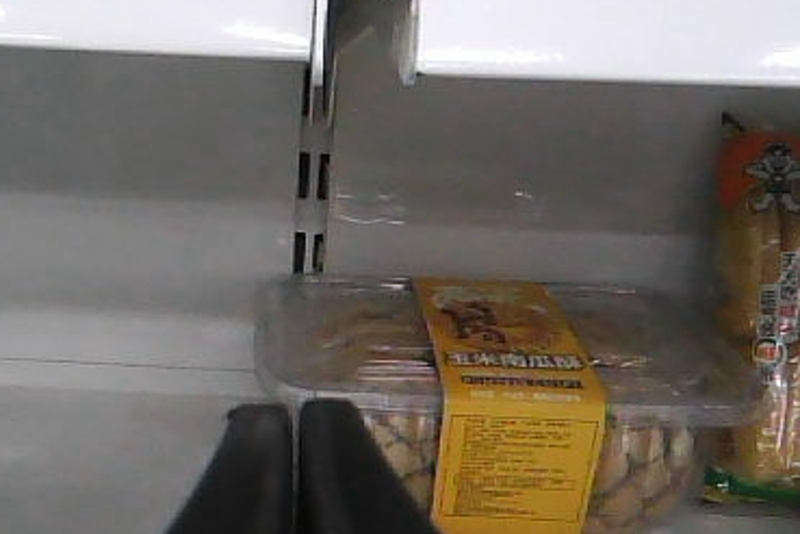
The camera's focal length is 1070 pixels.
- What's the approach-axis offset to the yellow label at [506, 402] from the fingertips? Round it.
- 31 centimeters
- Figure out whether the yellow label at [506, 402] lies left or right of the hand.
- Right
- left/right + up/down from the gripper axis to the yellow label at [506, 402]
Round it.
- Right 10 centimeters; down 18 centimeters
